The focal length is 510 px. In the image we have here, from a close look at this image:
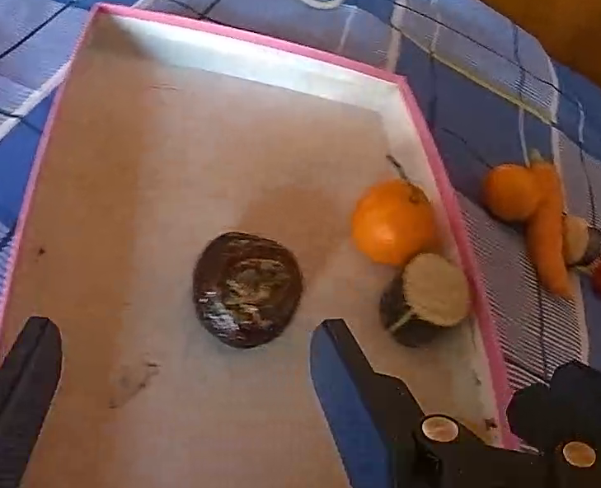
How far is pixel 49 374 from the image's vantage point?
0.10 metres

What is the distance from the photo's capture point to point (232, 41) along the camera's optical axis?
26.3 centimetres

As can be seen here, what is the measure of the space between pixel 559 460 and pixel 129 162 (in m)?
0.20

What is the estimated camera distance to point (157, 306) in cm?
18.6

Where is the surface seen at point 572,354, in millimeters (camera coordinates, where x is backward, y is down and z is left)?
(-272, 69, -168)

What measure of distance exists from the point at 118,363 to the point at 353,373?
0.331 feet

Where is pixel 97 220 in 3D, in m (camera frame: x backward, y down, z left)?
(-0.195, -0.009, 0.082)

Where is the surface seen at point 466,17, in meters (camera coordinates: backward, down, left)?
(-0.471, -0.224, -0.183)

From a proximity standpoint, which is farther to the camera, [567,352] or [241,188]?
[567,352]

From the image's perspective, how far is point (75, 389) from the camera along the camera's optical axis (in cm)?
15.6

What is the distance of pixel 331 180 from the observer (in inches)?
10.32

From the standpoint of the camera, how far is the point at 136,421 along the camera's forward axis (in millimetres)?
159

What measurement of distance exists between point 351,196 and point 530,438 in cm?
15.3

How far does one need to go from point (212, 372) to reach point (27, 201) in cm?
9.0

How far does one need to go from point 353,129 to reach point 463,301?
0.412ft

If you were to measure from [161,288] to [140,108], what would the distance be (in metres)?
0.10

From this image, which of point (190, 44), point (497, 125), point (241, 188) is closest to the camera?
point (241, 188)

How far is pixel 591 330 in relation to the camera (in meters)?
0.29

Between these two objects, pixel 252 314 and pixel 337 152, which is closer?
pixel 252 314

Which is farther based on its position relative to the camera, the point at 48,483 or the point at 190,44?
the point at 190,44

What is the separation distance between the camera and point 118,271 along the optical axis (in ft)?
0.61

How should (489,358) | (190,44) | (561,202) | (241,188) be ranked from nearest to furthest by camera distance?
(489,358) → (241,188) → (190,44) → (561,202)

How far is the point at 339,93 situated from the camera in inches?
11.64
